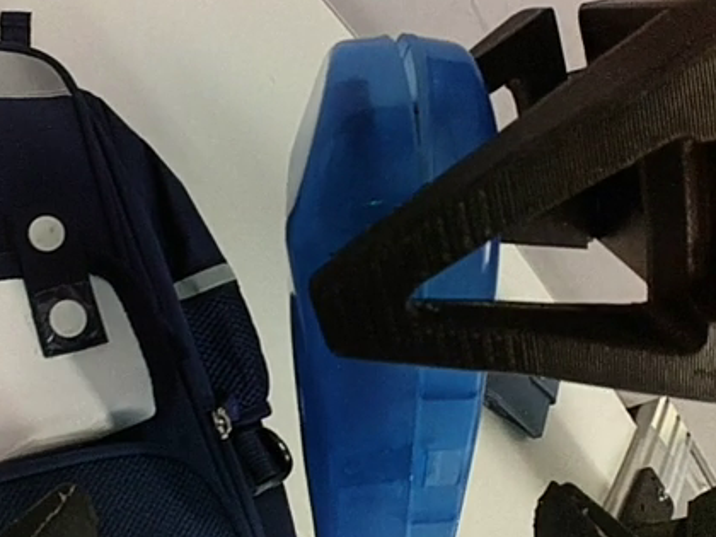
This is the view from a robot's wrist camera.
the surface at x=343, y=331 depth (from camera):
9.4 centimetres
depth of the surface at x=130, y=79:
40.2 centimetres
farther item, the surface at x=623, y=202 vs the surface at x=326, y=282:
the surface at x=623, y=202
deeper object, the surface at x=464, y=275 vs the surface at x=11, y=239:
the surface at x=11, y=239
camera-to-surface at x=575, y=314 distance:
9.4 centimetres
